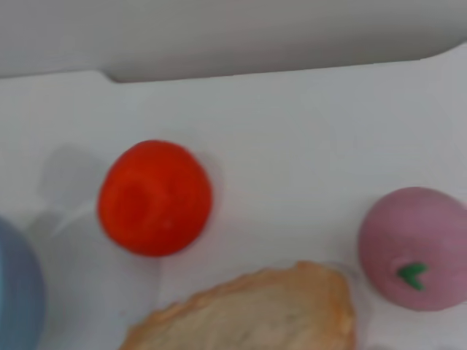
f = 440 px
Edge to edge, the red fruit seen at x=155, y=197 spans 8.0 cm.
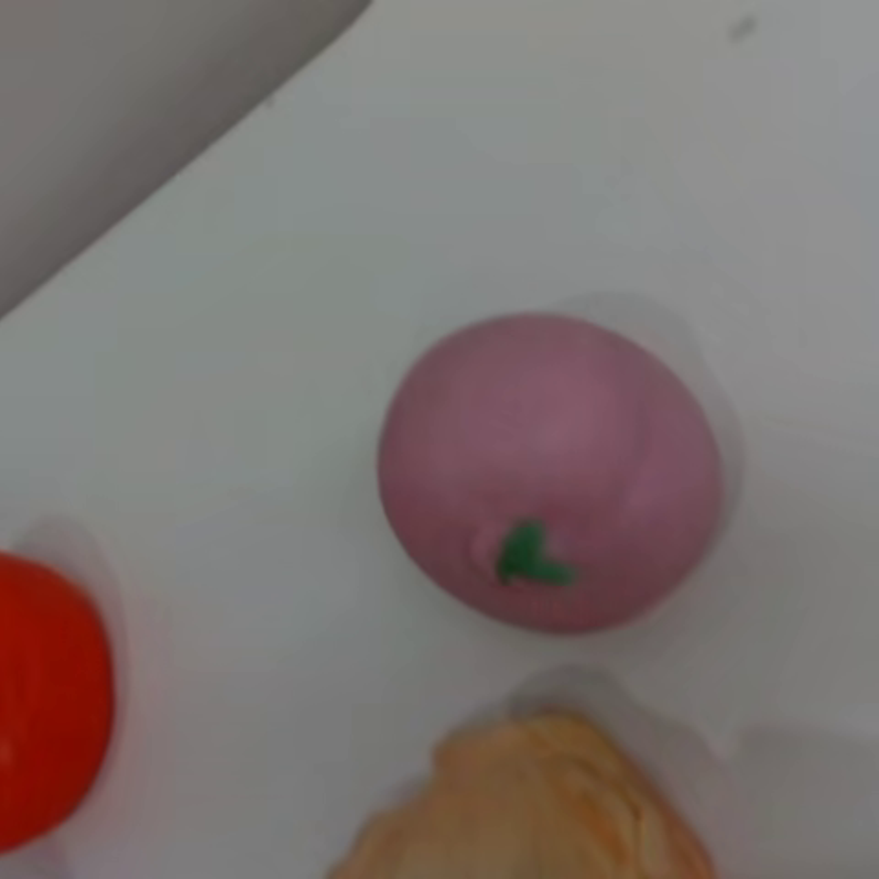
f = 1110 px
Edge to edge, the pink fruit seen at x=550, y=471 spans 6.6 cm.
